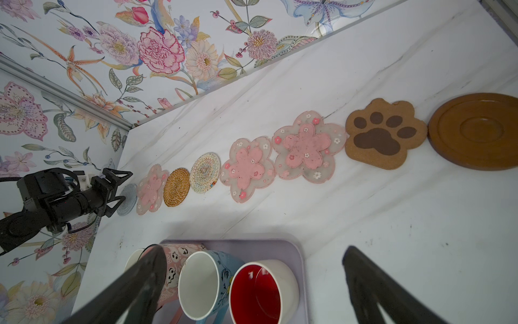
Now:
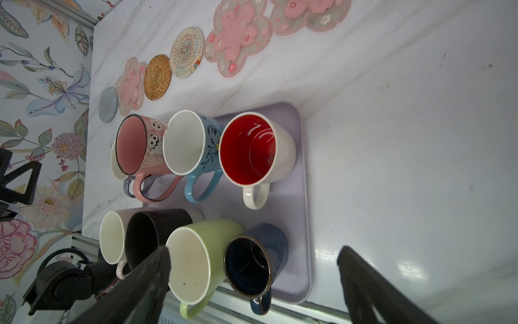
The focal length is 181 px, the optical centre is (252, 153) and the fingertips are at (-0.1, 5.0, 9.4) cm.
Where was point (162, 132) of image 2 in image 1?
[179, 264]
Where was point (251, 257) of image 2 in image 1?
out of view
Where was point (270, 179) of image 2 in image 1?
out of view
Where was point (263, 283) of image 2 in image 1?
out of view
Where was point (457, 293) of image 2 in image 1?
out of view
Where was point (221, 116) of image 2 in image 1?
[230, 240]
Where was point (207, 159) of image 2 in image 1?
[218, 305]
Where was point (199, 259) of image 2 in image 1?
out of view
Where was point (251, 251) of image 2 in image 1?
out of view
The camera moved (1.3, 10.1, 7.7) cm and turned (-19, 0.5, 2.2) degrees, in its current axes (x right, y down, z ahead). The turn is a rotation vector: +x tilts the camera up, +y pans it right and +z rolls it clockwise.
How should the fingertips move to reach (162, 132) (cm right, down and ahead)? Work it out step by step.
Same point in image 1: (179, 264)
Lens distortion: small, but non-square pixels can throw off triangulation
Estimated depth ≈ 28.0 cm
Right of the camera ≈ -13.8 cm
Down from the camera ≈ -2.9 cm
From the fingertips = (right, down, depth) - fingertips = (-13.8, -2.9, 28.0) - (-0.1, 5.0, 9.4) = (-13.7, -7.9, 18.6) cm
Would closing now pinch that exact spot? no
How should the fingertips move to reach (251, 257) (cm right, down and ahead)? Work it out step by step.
Same point in image 1: out of view, so can't triangulate
Estimated depth ≈ 25.6 cm
Right of the camera ≈ -0.2 cm
Down from the camera ≈ 13.9 cm
From the fingertips = (right, down, depth) - fingertips = (-0.2, 13.9, 25.6) - (-0.1, 5.0, 9.4) = (-0.1, 8.9, 16.2) cm
Would closing now pinch that exact spot? no
